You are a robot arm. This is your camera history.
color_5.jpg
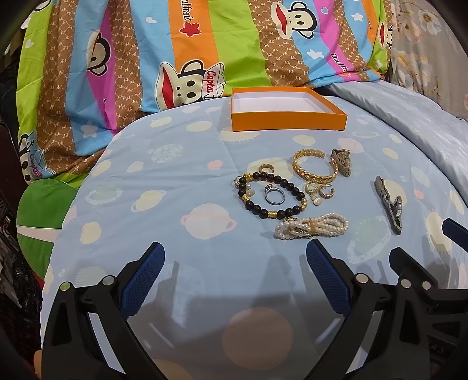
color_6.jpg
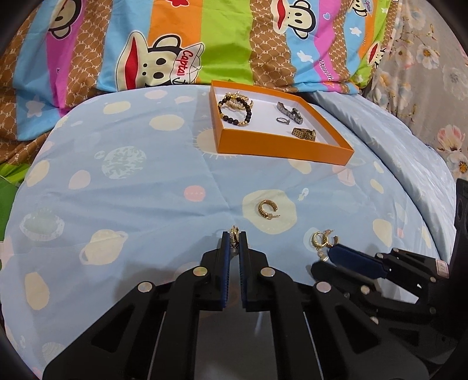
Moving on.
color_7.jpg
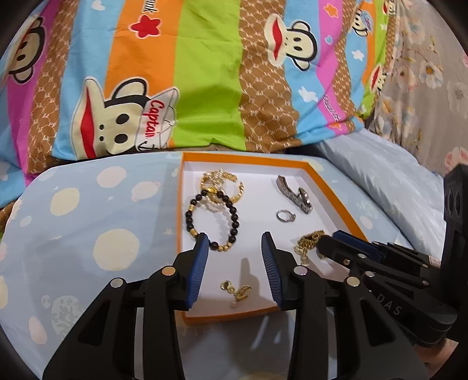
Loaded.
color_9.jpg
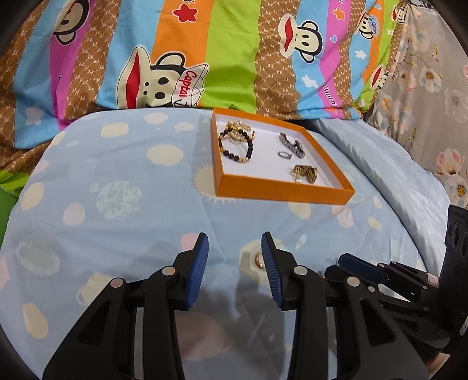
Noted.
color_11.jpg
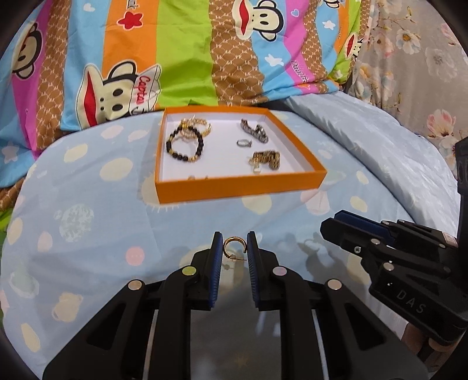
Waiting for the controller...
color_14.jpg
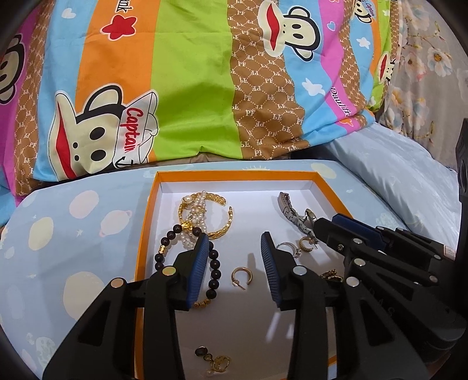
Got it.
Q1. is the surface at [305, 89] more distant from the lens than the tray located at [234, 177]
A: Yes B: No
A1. A

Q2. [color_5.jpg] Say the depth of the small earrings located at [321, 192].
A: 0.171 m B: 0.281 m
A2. A

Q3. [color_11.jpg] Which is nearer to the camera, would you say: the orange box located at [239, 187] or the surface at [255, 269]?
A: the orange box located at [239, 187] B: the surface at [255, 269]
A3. B

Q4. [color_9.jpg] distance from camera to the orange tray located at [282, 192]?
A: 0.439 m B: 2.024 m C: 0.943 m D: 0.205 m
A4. D

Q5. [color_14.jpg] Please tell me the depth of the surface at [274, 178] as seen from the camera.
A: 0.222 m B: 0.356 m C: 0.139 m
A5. A

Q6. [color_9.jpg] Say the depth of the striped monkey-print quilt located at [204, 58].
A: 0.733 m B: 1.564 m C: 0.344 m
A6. C

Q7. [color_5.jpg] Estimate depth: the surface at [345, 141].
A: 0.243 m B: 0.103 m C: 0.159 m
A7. A

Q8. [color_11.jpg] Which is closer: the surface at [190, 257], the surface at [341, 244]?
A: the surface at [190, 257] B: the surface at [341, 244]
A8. B

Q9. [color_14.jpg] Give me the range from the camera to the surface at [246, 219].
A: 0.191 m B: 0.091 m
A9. A

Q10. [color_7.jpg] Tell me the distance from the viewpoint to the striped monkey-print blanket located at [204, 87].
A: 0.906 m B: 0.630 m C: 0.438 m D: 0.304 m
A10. D

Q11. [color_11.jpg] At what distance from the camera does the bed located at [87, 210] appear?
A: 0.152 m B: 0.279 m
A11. A

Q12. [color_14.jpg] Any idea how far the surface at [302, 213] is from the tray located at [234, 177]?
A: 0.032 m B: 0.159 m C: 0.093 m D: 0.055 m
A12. C

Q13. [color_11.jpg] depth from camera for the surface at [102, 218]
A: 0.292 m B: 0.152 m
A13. B

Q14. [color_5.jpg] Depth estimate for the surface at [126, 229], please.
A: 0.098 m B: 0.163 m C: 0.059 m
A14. B

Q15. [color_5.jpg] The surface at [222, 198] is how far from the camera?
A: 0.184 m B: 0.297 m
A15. A

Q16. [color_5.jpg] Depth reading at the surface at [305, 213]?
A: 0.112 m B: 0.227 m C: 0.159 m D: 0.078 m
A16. C

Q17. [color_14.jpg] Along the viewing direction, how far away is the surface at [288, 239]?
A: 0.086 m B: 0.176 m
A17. B

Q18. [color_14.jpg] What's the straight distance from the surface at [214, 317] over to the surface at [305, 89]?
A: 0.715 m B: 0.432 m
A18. B

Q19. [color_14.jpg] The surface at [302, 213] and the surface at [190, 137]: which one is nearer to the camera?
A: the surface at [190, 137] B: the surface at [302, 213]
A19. B

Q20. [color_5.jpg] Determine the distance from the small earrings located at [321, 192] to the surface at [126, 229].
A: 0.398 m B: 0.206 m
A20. B

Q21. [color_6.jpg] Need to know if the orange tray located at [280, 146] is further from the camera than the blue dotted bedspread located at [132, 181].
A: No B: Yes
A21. B

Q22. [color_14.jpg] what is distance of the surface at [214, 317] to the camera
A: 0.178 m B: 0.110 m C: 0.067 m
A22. B

